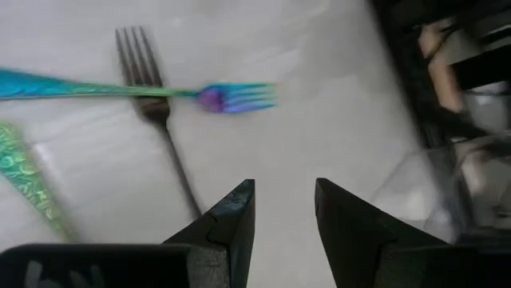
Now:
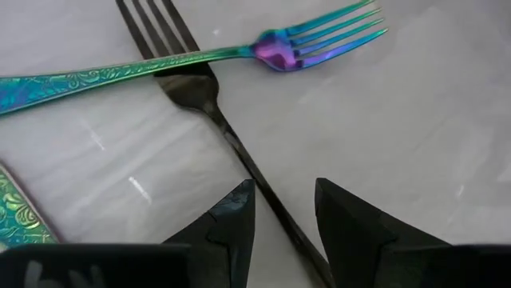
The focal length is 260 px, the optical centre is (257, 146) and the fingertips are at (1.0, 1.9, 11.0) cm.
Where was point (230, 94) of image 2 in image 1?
[178, 119]
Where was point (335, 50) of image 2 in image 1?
[248, 106]
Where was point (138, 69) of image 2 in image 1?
[121, 90]
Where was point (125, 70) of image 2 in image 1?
[113, 89]
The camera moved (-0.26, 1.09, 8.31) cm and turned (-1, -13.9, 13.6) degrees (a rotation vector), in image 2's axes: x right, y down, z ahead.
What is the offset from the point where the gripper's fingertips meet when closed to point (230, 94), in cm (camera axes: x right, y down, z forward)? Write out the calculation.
Match in image 1: (178, 119)
Lens distortion: small
With the camera's turn undone = (178, 119) rotated by (1, 13.9, -13.6) degrees = (238, 127)
Shift in y = 127 − 94 = 33 px
Pixels from centre = 127 − 146 = -19 px
Depth = (focal length × move down − pixels from centre × move ahead) / shift = (260 × 1.09 − (-19) × 8.31) / 33 = (283.4 − (-157.89)) / 33 = 441.29 / 33 = 13.4 cm
Right of the camera = (x − centre x) × depth / focal length = (230 − 257) × 13.4 / 260 = -1.4 cm
Down from the camera = (y − centre y) × depth / focal length = (94 − 146) × 13.4 / 260 = -2.7 cm
Offset = (right, down, depth) − fingertips = (-1.4, -2.7, 13.4) − (1.0, 1.9, 11.0) = (-2.4, -4.6, 2.4) cm
Between the fingers? no
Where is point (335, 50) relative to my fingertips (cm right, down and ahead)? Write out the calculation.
Match in image 1: (248, 106)
Lens distortion: small
With the camera's turn undone = (248, 106) rotated by (1, 13.9, -13.6) degrees = (301, 96)
Shift in y = 96 − 50 = 46 px
Pixels from centre = 96 − 146 = -50 px
Depth = (focal length × move down − pixels from centre × move ahead) / shift = (260 × 1.09 − (-50) × 8.31) / 46 = (283.4 − (-415.5)) / 46 = 698.9 / 46 = 15.2 cm
Right of the camera = (x − centre x) × depth / focal length = (335 − 257) × 15.2 / 260 = 4.6 cm
Down from the camera = (y − centre y) × depth / focal length = (50 − 146) × 15.2 / 260 = -5.6 cm
Offset = (right, down, depth) − fingertips = (4.6, -5.6, 15.2) − (1.0, 1.9, 11.0) = (3.6, -7.5, 4.2) cm
Between the fingers? no
